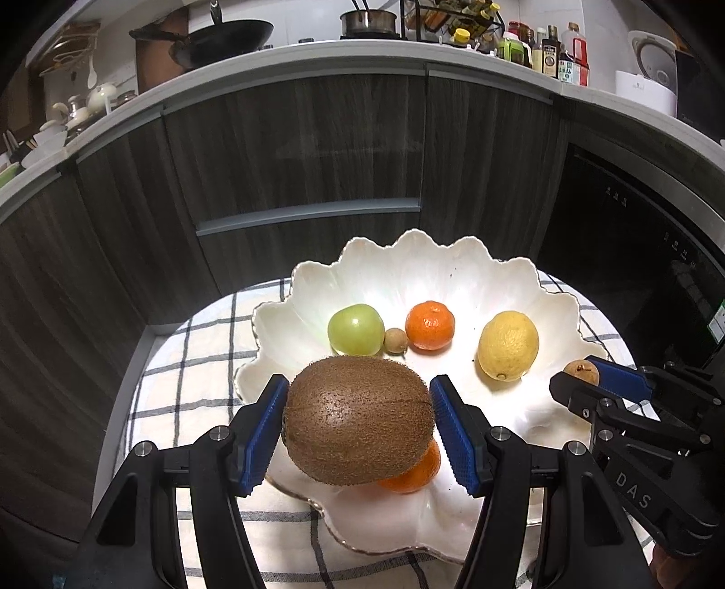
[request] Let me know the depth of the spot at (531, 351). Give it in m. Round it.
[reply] Approximately 0.19 meters.
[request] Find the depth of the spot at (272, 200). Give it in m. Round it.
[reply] It's roughly 0.61 meters from the lens.
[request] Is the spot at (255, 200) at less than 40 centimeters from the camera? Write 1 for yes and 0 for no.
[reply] 0
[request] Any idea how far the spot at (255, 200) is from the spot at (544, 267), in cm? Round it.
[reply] About 84 centimeters.
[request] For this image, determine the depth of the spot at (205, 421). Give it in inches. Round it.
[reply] It's 8 inches away.
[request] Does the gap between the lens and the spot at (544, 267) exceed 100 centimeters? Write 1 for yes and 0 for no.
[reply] 0
